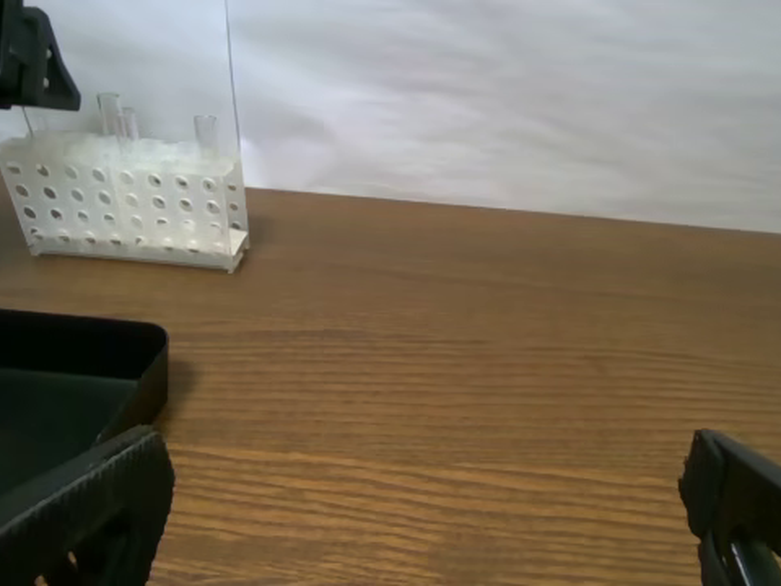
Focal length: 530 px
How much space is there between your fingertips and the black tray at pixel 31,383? 34 centimetres from the fingertips.
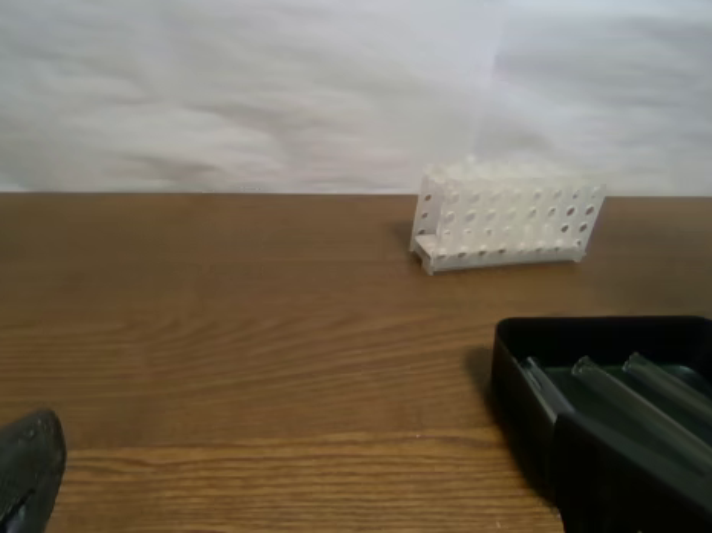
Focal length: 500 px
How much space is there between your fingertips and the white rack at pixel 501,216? 42 centimetres from the fingertips.
